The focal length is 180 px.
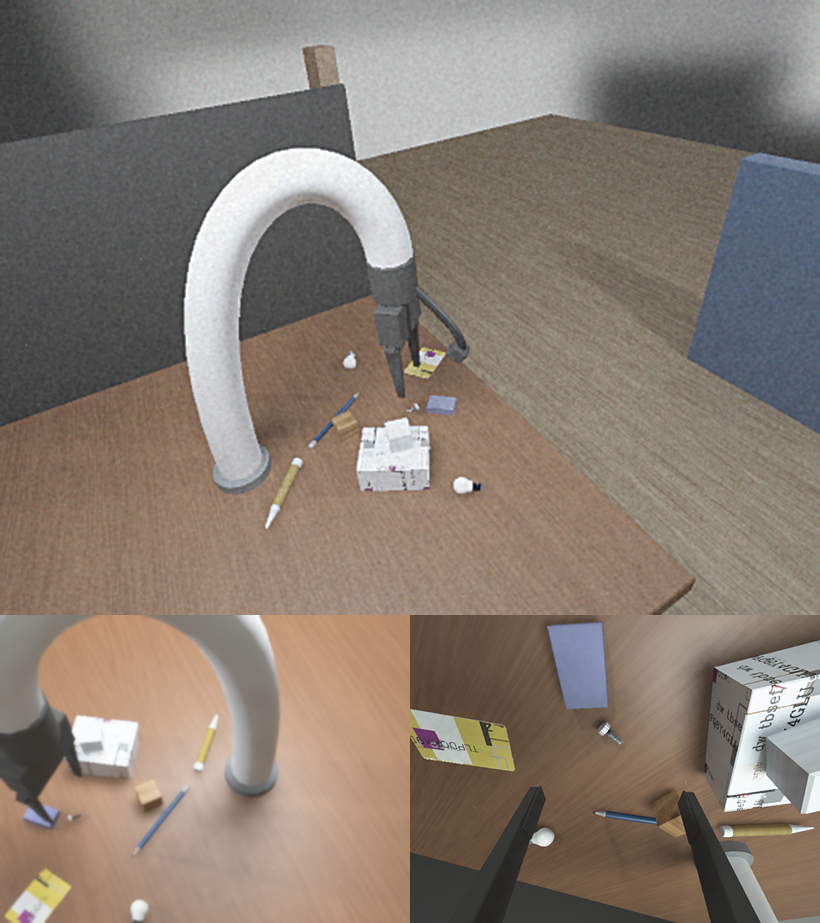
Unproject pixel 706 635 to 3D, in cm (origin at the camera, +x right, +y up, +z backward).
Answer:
(5.8, 8.4, -11.6)

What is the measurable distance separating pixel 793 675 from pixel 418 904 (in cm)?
61.7

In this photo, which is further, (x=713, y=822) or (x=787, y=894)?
(x=787, y=894)

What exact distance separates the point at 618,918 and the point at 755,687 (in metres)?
0.790

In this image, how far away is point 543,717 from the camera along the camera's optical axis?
15.3cm

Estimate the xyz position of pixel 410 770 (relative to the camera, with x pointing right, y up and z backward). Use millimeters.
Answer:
(-215, -2, -193)

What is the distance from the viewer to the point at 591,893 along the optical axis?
18.37 inches

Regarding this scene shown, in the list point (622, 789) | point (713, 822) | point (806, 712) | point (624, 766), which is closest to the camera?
point (806, 712)

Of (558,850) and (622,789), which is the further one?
(558,850)

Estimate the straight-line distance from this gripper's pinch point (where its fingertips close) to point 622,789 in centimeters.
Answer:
10.9

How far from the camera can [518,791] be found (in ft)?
0.699

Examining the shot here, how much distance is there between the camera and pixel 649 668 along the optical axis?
0.128 metres

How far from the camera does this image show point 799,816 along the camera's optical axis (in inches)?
9.57

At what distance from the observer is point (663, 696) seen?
14.1 centimetres

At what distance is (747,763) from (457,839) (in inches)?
15.42

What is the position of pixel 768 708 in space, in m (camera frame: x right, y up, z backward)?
(0.082, 0.032, -0.097)

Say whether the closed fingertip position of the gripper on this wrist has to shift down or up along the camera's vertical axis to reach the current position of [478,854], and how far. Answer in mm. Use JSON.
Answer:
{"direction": "down", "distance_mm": 134}

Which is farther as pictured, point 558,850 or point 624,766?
point 558,850

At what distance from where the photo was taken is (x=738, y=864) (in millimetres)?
270

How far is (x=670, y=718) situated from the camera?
15.3 centimetres

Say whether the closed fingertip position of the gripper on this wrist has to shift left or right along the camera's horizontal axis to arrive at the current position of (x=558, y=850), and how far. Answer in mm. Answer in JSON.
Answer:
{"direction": "left", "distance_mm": 95}

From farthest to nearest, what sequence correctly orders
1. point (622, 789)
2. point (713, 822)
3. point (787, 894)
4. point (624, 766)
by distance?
point (787, 894), point (713, 822), point (622, 789), point (624, 766)

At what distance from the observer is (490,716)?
15.2 centimetres

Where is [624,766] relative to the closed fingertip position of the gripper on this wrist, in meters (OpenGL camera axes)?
(0.011, 0.017, -0.084)

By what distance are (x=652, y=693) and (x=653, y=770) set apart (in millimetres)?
79

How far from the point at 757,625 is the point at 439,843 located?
0.465 meters

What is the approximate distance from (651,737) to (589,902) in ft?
2.115
